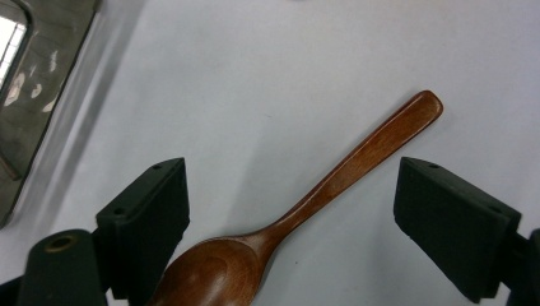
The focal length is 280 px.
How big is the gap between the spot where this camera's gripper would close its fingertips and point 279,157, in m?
0.034

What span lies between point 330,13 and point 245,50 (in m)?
0.050

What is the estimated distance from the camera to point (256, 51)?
15.0 cm

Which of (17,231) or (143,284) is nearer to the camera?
(143,284)

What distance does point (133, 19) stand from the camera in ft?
0.510

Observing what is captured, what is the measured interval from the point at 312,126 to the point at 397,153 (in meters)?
0.046

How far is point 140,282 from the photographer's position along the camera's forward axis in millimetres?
67

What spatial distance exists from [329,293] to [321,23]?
0.467ft

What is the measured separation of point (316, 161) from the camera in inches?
5.72

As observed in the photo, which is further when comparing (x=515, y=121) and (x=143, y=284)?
(x=515, y=121)

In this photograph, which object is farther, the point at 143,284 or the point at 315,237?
the point at 315,237

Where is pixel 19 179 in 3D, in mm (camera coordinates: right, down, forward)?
(-136, 14, 149)

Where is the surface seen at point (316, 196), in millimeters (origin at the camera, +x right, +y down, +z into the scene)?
(23, 22, 138)

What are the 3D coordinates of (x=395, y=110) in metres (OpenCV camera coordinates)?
(0.066, -0.022, 0.144)

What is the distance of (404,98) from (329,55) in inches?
1.79

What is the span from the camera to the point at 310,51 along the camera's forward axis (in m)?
0.148

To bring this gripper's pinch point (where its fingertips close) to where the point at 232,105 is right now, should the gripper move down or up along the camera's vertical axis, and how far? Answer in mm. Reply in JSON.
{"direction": "up", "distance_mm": 33}

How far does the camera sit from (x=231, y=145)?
149 mm

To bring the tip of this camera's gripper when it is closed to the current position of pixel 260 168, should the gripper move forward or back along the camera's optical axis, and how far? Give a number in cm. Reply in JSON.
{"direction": "forward", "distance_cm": 3.4}

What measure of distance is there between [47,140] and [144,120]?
5.8 centimetres

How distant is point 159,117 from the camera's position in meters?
0.152

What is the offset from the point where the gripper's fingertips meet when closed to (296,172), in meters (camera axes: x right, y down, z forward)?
(0.004, 0.003, 0.032)

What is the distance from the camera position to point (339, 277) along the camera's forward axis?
0.142m

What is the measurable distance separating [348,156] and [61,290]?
12.3 cm

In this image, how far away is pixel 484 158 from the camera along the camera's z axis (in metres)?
0.140
